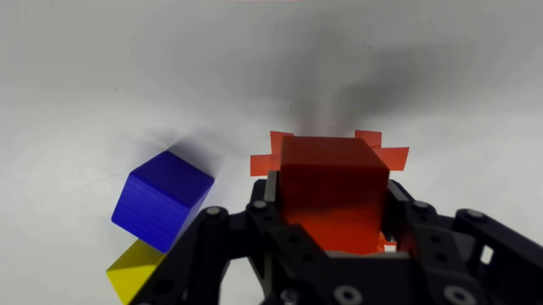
**How far does the spot at (16, 214) lie from the point of view of this shot in millimetres?**
310 mm

**camera to the spot at (207, 54) distance pls
Report lengths in millimetres.**
215 mm

**Depth reading at the spot at (305, 183) in millimetres?**
137 mm

**whether the spot at (16, 291) is farther from the viewer than the spot at (169, 92)**
Yes

**Give me the range from the camera to the spot at (180, 177). Report lengths in millimetres.**
227 mm

